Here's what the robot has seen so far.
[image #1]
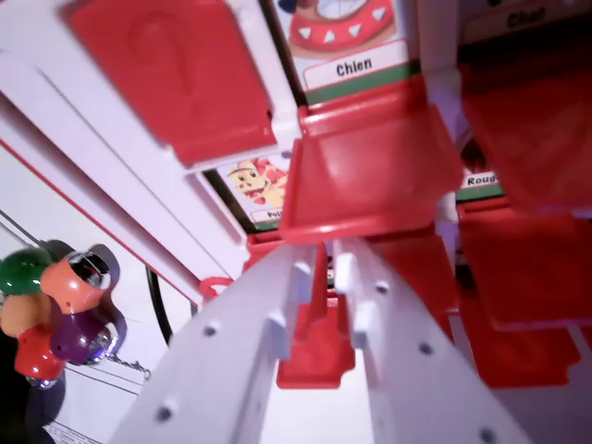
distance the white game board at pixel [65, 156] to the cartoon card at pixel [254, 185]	4.9 centimetres
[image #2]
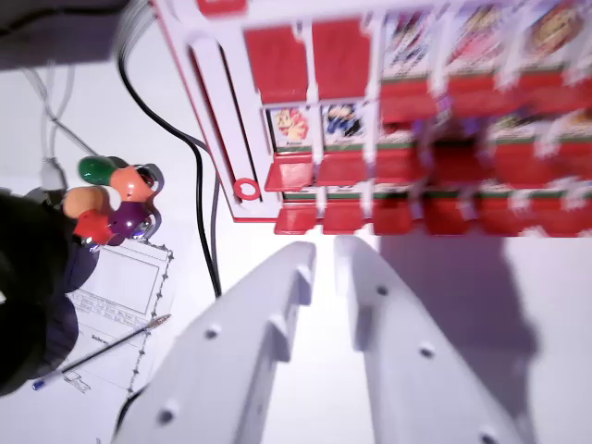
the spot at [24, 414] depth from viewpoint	28.4 centimetres
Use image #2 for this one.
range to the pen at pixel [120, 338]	26.9 centimetres
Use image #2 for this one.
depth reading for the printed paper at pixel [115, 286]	27.3 centimetres
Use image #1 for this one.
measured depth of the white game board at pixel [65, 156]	8.3 centimetres
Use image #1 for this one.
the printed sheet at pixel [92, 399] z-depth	19.2 centimetres
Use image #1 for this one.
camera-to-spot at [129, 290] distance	18.0 centimetres
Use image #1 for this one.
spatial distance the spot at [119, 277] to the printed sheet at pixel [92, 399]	8.0 centimetres
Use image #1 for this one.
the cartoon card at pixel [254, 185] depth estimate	9.2 centimetres
